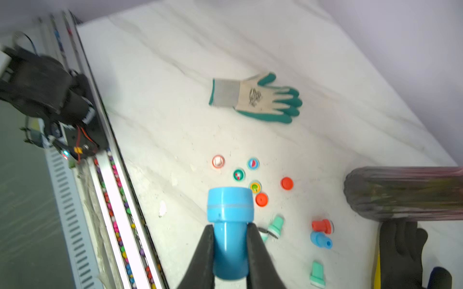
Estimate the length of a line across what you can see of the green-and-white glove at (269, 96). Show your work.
Real span: about 22.6 cm
Edges: (213, 82), (301, 105)
Span in pixels = sqrt((301 - 213)^2 + (105 - 82)^2) = 91 px
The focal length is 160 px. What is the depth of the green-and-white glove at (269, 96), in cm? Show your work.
Depth = focal length * real span / span in pixels = 160 * 22.6 / 91 = 39.7 cm
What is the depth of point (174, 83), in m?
0.413
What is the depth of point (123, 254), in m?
0.308
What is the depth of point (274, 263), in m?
0.318
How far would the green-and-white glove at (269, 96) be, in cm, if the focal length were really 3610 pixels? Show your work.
Depth = focal length * real span / span in pixels = 3610 * 22.6 / 91 = 896.5 cm
